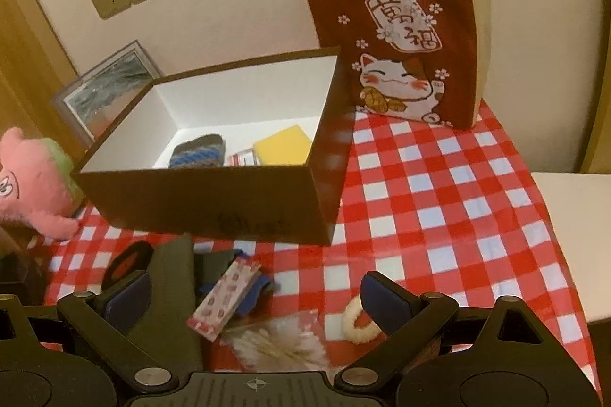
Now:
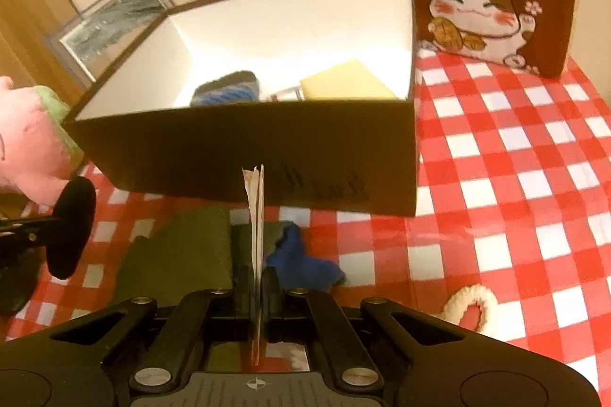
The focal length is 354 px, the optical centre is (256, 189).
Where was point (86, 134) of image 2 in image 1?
[87, 184]
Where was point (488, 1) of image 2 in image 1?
[405, 72]
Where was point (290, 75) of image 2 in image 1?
[249, 137]
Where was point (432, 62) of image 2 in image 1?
[363, 123]
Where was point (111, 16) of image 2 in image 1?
[106, 81]
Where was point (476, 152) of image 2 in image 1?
[386, 195]
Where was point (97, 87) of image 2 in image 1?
[96, 146]
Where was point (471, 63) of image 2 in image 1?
[395, 122]
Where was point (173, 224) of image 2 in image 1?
[155, 251]
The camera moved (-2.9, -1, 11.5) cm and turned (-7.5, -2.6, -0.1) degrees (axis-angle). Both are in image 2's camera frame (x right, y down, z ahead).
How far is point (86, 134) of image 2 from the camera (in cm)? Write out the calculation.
Same point in image 1: (87, 184)
Lens distortion: too large to triangulate
Estimated depth ~ 33.2 cm
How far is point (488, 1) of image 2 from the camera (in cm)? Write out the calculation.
Same point in image 1: (405, 72)
Lens distortion: too large to triangulate
Estimated depth ~ 27.5 cm
